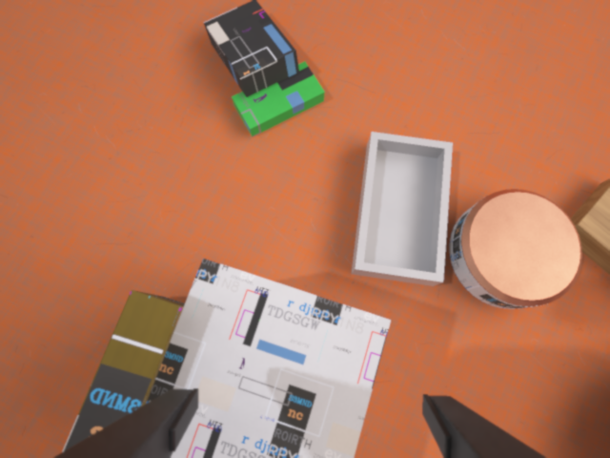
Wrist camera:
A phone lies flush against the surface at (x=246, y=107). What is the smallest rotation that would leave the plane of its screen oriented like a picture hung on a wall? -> 90°
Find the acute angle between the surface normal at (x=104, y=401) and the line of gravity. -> 13°
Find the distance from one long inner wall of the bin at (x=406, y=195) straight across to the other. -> 2 in
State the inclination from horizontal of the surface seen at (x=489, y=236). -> 0°
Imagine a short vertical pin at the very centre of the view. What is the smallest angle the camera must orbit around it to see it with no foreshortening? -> 76°
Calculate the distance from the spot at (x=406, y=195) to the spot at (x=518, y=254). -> 4 in
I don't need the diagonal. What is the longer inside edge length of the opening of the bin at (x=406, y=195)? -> 4 in
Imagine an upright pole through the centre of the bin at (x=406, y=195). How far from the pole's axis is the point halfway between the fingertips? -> 5 in
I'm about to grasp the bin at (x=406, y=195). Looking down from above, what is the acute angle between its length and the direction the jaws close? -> 83°
